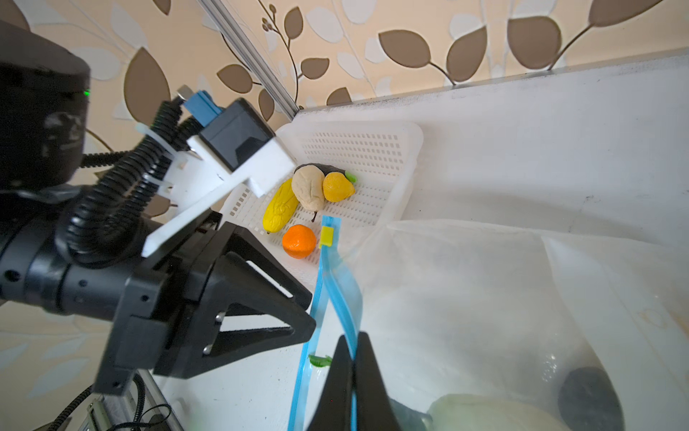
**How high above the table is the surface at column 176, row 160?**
Its height is 29.3 cm.

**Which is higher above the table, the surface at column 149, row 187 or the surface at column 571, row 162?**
The surface at column 149, row 187 is higher.

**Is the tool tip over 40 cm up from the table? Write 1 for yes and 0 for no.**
0

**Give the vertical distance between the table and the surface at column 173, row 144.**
It's 29.9 cm up.

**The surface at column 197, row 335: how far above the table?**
Its height is 24.1 cm.

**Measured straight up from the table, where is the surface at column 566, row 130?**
Its height is 0.0 cm.

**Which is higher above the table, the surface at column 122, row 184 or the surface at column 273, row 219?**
The surface at column 122, row 184 is higher.

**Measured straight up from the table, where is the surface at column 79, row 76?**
It's 33.9 cm up.

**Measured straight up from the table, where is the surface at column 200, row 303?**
It's 25.1 cm up.

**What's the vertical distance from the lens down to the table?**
It's 33.4 cm up.

